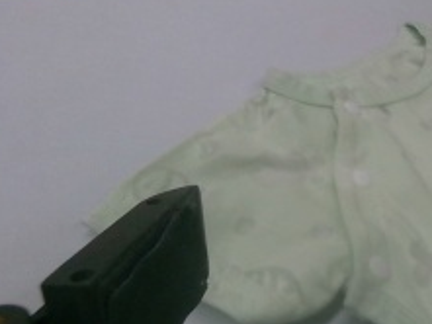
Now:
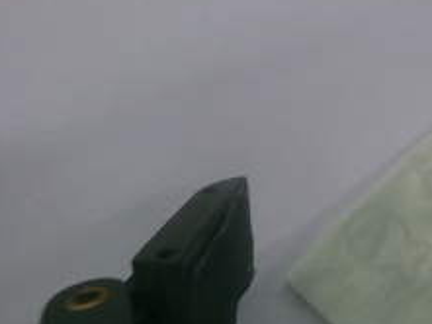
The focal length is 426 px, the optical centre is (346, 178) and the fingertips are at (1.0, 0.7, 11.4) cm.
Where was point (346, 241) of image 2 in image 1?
[133, 192]
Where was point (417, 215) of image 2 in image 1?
[195, 170]
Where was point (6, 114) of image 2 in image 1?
out of view
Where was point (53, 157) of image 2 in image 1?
out of view
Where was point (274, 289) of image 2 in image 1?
[70, 227]
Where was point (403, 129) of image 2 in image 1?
[192, 116]
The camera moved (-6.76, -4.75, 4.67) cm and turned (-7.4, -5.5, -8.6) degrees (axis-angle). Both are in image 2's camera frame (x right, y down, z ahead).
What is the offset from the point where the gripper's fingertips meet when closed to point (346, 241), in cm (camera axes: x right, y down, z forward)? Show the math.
Same point in image 1: (133, 192)
Lens distortion: small
Corrected for the turn = (133, 192) rotated by (7.4, 5.5, 8.6) degrees = (185, 110)
Shift in x = 185 − 346 = -161 px
Pixels from centre = 185 − 346 = -161 px
Depth = (focal length × move right − pixels from centre × move ahead) ÷ shift = (426 × (-6.76) − (-161) × 4.67) ÷ (-161) = (-2879.76 − (-751.87)) ÷ (-161) = -2127.89 ÷ (-161) = 13.2 cm
Right of the camera = (x − centre x) × depth ÷ focal length = (346 − 346) × 13.2 ÷ 426 = 0.0 cm
Down from the camera = (y − centre y) × depth ÷ focal length = (241 − 178) × 13.2 ÷ 426 = 2.0 cm
Offset = (right, down, depth) − fingertips = (0.0, 2.0, 13.2) − (1.0, 0.7, 11.4) = (-1.0, 1.3, 1.8) cm
Is that point where the fingertips would close? maybe
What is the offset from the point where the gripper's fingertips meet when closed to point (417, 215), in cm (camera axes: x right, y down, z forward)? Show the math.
Same point in image 1: (195, 170)
Lens distortion: small
Corrected for the turn = (195, 170) rotated by (7.4, 5.5, 8.6) degrees = (245, 96)
Shift in x = 245 − 417 = -172 px
Pixels from centre = 245 − 346 = -101 px
Depth = (focal length × move right − pixels from centre × move ahead) ÷ shift = (426 × (-6.76) − (-101) × 4.67) ÷ (-172) = (-2879.76 − (-471.67)) ÷ (-172) = -2408.09 ÷ (-172) = 14.0 cm
Right of the camera = (x − centre x) × depth ÷ focal length = (417 − 346) × 14.0 ÷ 426 = 2.3 cm
Down from the camera = (y − centre y) × depth ÷ focal length = (215 − 178) × 14.0 ÷ 426 = 1.2 cm
Offset = (right, down, depth) − fingertips = (2.3, 1.2, 14.0) − (1.0, 0.7, 11.4) = (1.3, 0.5, 2.6) cm
Is that point where the fingertips would close? no
